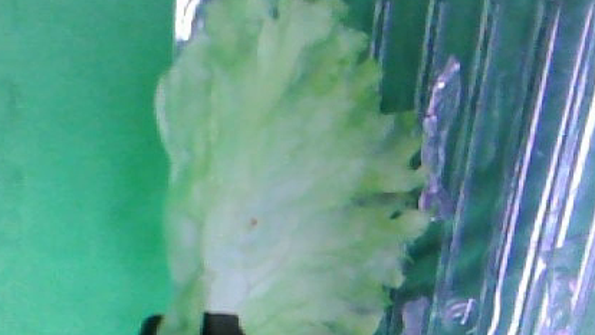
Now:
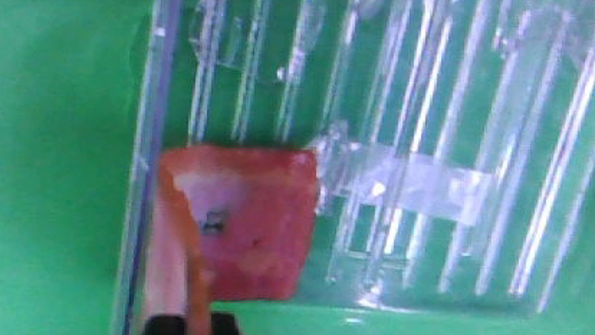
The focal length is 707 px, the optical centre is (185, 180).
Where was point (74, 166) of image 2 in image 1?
out of view
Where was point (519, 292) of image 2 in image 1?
out of view
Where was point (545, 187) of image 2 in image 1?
out of view
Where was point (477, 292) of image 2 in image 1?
out of view
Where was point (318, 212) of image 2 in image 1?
out of view
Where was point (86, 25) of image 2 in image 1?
out of view
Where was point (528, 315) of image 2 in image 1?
out of view
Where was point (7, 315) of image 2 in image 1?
out of view
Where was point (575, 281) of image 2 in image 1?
out of view
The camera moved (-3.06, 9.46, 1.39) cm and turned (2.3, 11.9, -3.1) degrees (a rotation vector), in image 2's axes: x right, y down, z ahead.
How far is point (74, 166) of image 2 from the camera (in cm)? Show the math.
Match in image 1: out of view, so can't triangulate
Depth ≈ 17.8 cm
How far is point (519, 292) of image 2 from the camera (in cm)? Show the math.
Match in image 1: out of view, so can't triangulate
Depth ≈ 20.6 cm
